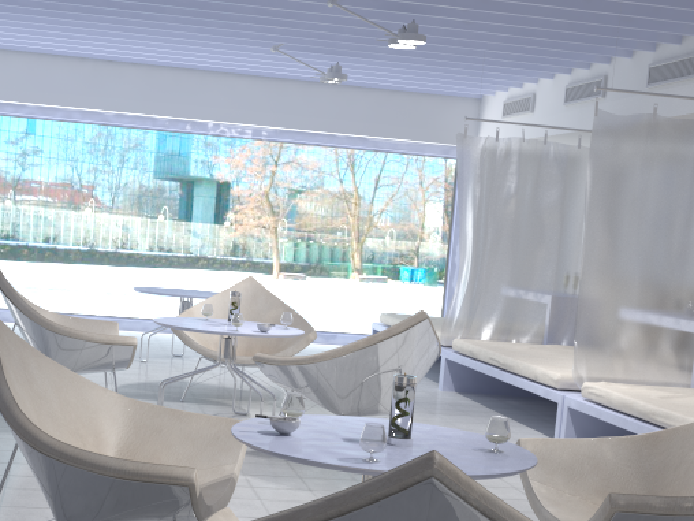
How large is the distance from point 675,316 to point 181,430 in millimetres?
3909

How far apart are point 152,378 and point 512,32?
3302 millimetres

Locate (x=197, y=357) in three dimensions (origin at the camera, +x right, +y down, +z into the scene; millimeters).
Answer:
(-1192, 771, 9575)

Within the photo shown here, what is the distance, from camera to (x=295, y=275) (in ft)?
43.6

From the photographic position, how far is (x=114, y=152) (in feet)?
42.0

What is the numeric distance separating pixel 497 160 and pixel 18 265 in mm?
5914

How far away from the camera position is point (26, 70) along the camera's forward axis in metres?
10.9

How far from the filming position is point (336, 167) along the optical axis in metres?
13.3

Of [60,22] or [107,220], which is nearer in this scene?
[60,22]

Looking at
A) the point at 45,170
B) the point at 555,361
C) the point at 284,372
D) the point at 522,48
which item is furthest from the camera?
the point at 45,170

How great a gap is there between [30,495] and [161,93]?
7113 millimetres

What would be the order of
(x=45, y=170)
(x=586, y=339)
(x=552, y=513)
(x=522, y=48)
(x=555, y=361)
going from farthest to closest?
(x=45, y=170)
(x=522, y=48)
(x=555, y=361)
(x=586, y=339)
(x=552, y=513)

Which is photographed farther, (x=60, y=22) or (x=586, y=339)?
(x=60, y=22)

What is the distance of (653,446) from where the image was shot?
3.98 metres

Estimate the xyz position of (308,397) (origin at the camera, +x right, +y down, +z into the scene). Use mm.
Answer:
(-188, 659, 5815)

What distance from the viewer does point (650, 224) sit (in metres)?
6.82

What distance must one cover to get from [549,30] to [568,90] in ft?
5.13

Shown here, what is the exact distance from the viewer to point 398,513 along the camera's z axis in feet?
6.25

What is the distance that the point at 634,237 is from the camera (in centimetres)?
679

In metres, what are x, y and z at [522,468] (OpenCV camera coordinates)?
(0.44, 0.52, 3.07)

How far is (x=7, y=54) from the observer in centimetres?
1082

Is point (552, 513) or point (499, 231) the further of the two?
point (499, 231)

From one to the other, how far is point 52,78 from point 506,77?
401 cm
